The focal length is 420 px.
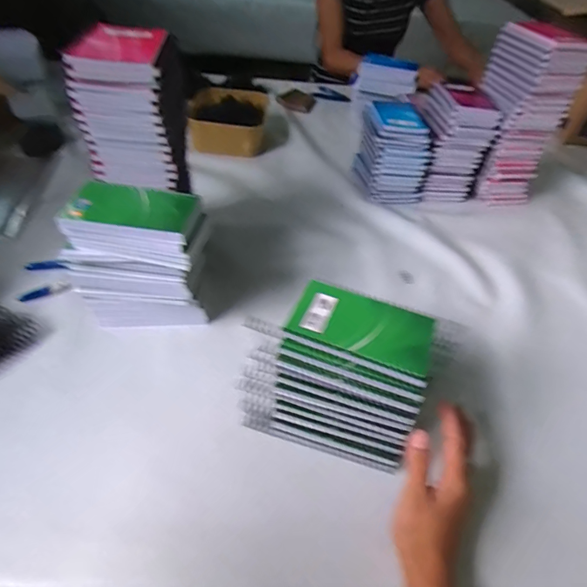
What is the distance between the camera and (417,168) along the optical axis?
0.767 metres

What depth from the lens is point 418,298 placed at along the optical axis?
24.42 inches

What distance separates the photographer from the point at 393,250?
27.73 inches

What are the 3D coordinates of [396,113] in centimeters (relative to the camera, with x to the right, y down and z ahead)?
(19.1, -33.3, 78.3)

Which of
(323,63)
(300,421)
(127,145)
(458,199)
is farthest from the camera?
(323,63)

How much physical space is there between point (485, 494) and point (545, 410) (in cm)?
16.3

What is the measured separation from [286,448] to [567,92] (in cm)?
70.3

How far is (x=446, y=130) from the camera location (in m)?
0.732

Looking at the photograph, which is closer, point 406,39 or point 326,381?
point 326,381

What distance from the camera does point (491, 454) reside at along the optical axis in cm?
45.3

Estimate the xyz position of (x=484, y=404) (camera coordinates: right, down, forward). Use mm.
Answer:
(225, 131, 498)

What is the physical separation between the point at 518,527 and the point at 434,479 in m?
0.137

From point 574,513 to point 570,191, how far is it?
68.3cm

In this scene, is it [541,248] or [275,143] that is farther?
[275,143]

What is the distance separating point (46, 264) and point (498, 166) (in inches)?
30.45

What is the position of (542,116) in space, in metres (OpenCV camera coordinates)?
(0.416, -0.296, 0.708)

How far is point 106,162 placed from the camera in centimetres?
49.2

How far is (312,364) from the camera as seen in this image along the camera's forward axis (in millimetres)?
377

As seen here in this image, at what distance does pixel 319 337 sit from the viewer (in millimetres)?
376

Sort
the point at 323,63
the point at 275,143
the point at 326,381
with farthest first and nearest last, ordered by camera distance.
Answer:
the point at 323,63 → the point at 275,143 → the point at 326,381

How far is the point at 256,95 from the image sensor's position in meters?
0.961

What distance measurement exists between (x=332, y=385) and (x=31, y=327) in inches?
14.49

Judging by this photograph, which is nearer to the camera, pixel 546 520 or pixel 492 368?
pixel 546 520
